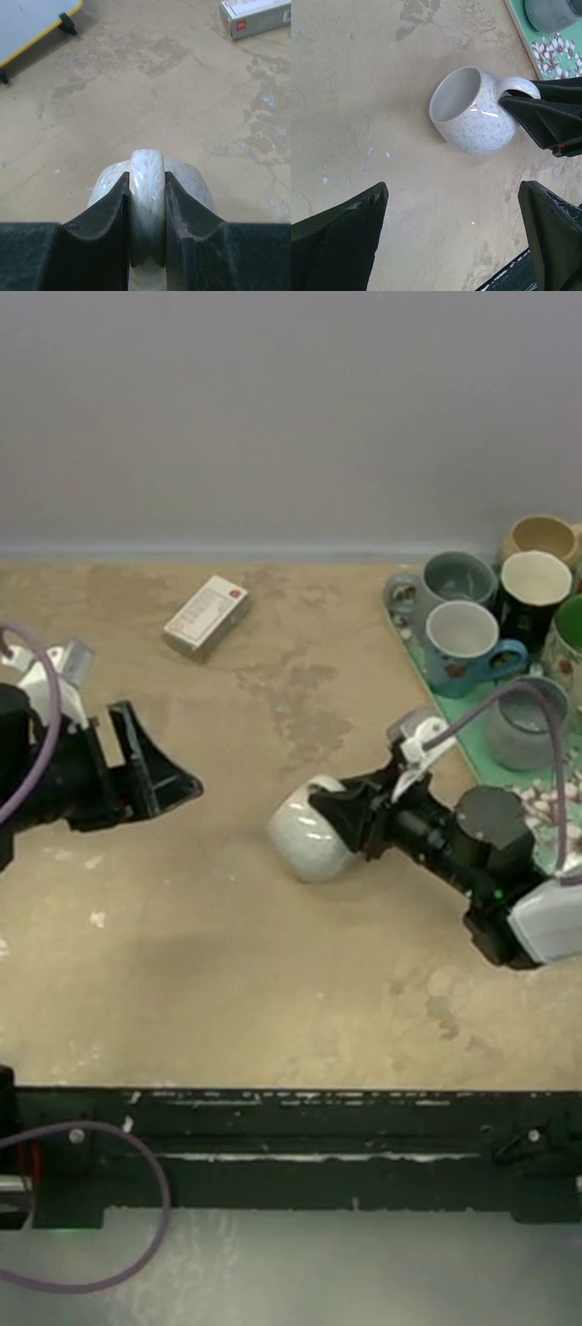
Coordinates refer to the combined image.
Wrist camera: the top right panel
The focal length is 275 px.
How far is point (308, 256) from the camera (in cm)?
7.4
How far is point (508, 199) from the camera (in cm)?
45.0
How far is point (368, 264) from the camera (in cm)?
11.7
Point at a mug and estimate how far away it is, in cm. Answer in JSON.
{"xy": [470, 114], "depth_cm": 27.6}
